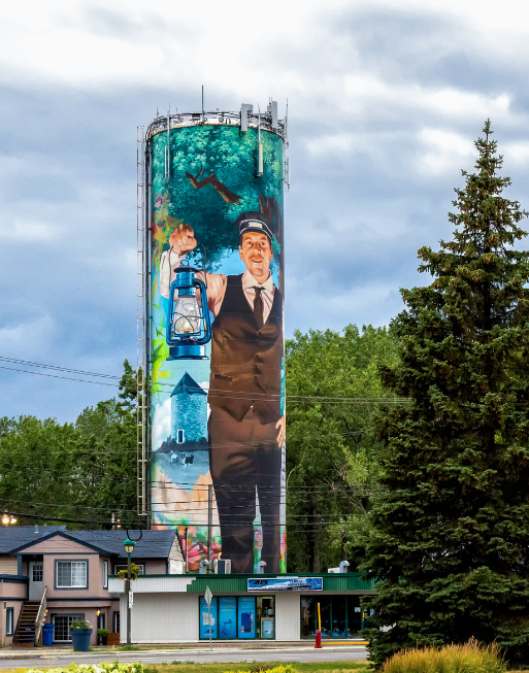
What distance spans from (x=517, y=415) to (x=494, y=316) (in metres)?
3.26

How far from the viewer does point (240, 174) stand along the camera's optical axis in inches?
2991

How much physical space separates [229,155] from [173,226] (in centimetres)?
619

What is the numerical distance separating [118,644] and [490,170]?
4038 centimetres

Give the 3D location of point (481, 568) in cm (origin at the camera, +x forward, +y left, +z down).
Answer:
(2864, -553, 592)

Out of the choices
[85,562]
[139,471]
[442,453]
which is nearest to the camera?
[442,453]

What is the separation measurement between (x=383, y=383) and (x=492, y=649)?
9.56 meters

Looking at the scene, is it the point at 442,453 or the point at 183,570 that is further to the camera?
the point at 183,570

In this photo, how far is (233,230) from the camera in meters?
75.1

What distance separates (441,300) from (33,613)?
129 feet

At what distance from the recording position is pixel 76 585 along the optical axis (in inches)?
2523

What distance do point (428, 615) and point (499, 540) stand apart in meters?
2.89

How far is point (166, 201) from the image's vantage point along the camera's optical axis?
7584cm

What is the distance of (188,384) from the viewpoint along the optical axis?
7400 centimetres

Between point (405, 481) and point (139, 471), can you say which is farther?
point (139, 471)

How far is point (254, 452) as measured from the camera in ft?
243

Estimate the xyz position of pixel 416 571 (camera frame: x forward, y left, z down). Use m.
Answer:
(29.90, -4.04, 6.27)

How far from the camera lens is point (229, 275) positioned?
245ft

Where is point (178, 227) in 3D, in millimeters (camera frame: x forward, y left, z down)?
(75252, 5714, -7294)

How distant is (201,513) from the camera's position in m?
72.8

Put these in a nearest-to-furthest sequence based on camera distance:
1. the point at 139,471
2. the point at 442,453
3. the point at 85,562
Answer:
the point at 442,453 → the point at 85,562 → the point at 139,471

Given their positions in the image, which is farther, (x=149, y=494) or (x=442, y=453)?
(x=149, y=494)

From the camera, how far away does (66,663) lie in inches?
1672
